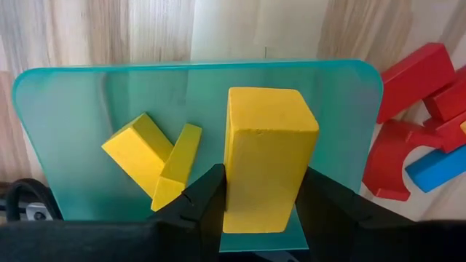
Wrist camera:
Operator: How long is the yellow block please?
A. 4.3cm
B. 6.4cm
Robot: B.
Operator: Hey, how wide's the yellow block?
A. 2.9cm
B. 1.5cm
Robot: A.
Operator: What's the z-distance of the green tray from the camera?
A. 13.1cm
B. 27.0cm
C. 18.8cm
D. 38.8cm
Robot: C.
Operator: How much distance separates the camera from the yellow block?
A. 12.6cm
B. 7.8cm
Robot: B.
